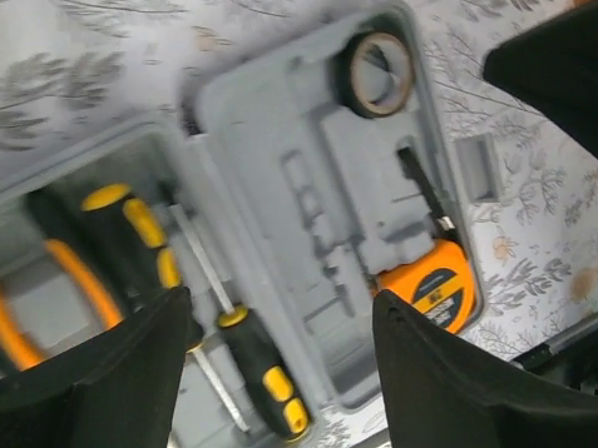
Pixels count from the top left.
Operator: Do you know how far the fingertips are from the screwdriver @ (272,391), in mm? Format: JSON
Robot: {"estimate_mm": 117}
